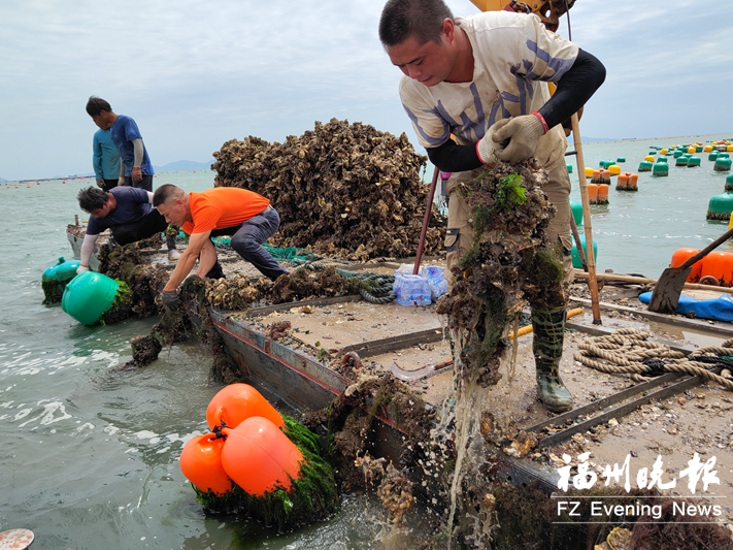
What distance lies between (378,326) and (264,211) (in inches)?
95.6

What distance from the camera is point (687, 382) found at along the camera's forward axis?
10.2 ft

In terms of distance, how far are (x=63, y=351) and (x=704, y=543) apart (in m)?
7.11

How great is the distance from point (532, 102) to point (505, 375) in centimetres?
168

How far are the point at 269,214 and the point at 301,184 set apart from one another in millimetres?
3510

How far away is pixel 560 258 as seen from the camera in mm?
2722

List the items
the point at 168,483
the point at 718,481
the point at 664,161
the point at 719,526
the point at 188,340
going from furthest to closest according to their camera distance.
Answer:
the point at 664,161 > the point at 188,340 > the point at 168,483 > the point at 718,481 > the point at 719,526

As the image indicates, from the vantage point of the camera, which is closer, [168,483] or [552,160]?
[552,160]

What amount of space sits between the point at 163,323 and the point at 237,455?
3.59 metres

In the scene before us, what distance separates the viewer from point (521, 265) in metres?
2.39

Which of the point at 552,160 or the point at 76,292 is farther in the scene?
the point at 76,292

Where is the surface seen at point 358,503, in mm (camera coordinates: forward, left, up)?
(3119, 52, -1402)

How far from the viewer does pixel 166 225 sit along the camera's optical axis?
7.52 m

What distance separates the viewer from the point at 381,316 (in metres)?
5.03

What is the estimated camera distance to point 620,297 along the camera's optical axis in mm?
5531

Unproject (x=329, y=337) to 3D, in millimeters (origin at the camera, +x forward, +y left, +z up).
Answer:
(4363, 322, -542)

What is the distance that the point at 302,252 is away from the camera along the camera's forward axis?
8789 mm

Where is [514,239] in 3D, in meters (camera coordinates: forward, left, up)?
(2.32, -0.67, 0.16)

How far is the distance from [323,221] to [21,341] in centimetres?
499

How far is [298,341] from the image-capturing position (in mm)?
4199

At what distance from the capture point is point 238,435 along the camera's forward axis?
9.20ft

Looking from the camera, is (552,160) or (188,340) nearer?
(552,160)

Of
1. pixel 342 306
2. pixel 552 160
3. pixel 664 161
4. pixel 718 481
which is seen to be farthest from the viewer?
pixel 664 161
